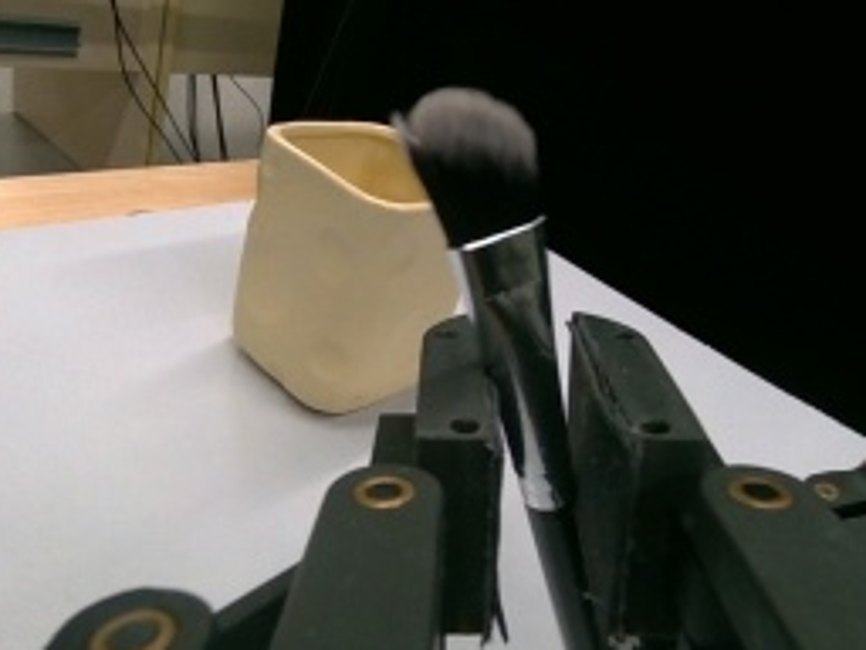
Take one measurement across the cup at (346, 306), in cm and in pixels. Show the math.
Real span: about 13.2 cm
Edge pixels: (346, 123), (346, 411)
Apparent span = 411 - 123 = 288 px
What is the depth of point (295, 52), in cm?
139.5
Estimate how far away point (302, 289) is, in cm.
30.6
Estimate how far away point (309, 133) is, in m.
0.32
